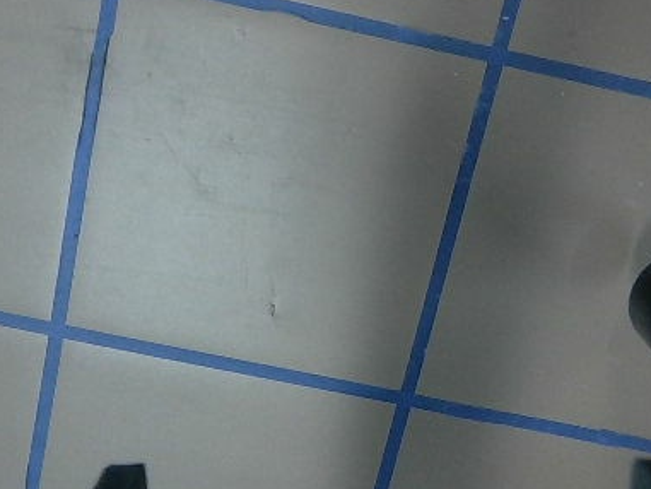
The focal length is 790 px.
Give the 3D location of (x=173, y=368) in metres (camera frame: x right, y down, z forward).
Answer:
(-0.104, 0.084, 0.545)

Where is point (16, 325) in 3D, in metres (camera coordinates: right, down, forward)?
(-0.208, 0.054, 0.536)

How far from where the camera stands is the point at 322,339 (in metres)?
0.54

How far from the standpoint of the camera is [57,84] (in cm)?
48.9

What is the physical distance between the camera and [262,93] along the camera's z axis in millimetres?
492

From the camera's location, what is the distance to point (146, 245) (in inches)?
20.47

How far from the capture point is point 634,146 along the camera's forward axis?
0.50 meters

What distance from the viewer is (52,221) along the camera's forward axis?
51.4 centimetres

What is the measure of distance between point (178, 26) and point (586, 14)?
252 millimetres

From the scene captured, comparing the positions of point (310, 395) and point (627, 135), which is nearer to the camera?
point (627, 135)

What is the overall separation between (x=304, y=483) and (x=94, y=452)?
0.15 m

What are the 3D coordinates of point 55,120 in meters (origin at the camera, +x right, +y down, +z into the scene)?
(-0.171, -0.078, 0.496)

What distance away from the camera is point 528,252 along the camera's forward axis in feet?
1.72

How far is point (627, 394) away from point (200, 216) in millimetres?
317

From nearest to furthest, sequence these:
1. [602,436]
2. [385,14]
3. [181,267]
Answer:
[385,14] → [181,267] → [602,436]

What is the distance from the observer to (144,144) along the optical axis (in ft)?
1.64

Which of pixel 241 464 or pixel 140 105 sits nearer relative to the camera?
pixel 140 105

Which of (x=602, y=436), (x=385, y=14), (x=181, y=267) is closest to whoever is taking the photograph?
(x=385, y=14)

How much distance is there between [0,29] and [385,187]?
25.9 centimetres

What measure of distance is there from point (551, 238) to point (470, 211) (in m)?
0.06

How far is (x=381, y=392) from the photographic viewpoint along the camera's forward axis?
21.73 inches

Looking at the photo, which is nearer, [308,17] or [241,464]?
[308,17]

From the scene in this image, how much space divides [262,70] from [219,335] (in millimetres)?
180
